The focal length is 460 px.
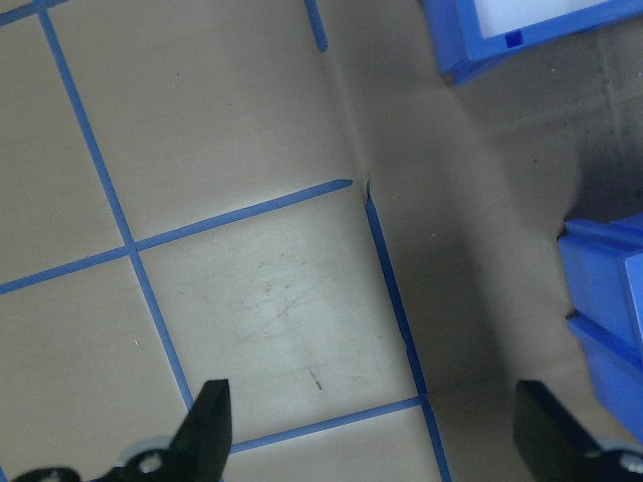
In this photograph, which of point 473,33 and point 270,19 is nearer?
point 473,33

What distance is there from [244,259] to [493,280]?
0.246m

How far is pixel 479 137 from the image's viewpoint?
1.417 ft

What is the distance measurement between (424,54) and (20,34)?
1.244ft

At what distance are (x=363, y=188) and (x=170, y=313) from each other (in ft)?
0.769

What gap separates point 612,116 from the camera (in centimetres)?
42.3

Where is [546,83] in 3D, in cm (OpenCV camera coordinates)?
(20.0, -14.3, 42.1)

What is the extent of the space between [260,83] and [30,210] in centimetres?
26.5

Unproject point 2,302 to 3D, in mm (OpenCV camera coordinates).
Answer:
(-338, 64, 485)

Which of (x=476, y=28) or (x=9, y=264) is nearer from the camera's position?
(x=476, y=28)

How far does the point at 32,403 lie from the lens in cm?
50.3

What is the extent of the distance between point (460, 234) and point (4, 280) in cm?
46.6

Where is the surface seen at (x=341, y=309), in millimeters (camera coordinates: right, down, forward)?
(15, 69, 467)

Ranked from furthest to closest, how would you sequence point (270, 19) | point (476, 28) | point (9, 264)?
point (9, 264) > point (270, 19) > point (476, 28)

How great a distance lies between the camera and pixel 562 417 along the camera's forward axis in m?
0.116

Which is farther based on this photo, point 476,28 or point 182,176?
point 182,176

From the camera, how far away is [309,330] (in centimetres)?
47.2

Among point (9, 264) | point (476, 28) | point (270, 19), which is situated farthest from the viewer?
point (9, 264)

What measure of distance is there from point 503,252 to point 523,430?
33.9cm

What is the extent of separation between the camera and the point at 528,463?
13.0cm

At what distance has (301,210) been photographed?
452mm

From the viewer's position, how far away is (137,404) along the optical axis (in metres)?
0.497

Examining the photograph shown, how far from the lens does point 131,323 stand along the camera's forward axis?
18.95 inches
